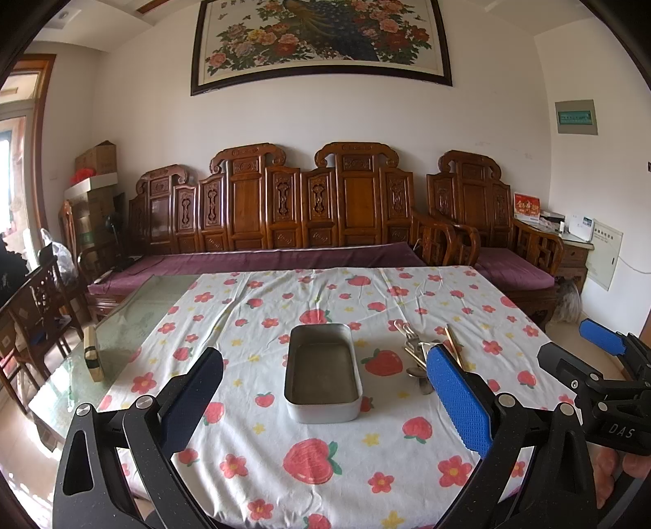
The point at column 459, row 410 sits 0.07m from the camera.
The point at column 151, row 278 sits 0.89m from the camera.
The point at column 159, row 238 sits 1.56m from the camera.
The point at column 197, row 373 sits 0.08m from the camera.
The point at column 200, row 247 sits 1.55m from the camera.
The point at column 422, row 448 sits 0.28m from the camera.
